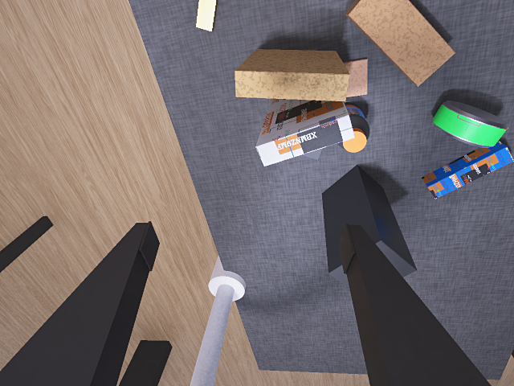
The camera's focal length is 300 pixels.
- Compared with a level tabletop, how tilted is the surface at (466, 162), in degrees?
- 89°
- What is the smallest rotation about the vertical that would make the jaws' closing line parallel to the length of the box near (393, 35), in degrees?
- 38°
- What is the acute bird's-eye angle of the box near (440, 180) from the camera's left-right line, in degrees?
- 41°
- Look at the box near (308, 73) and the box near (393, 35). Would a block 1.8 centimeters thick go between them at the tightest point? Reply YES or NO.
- YES
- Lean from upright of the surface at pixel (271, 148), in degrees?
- 90°
